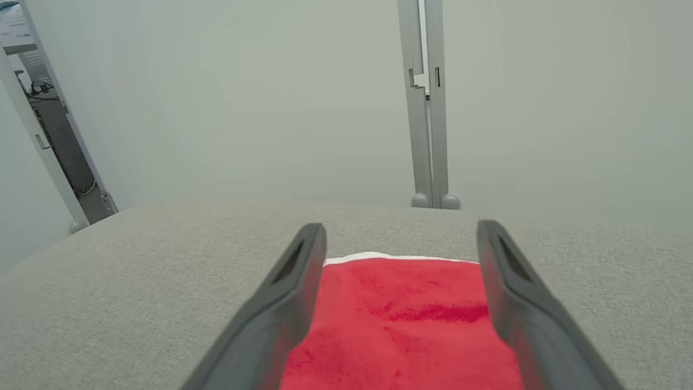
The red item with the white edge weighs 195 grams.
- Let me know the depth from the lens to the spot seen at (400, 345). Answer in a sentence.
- From where the picture was taken, the spot seen at (400, 345) is about 233 mm away.
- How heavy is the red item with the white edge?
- 195 grams
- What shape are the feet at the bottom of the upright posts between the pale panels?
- They are small and rounded.
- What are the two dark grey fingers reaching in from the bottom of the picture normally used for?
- Gripping and picking up objects
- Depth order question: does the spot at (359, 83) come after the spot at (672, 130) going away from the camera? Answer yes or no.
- yes
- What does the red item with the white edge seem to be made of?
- Soft, plush fabric
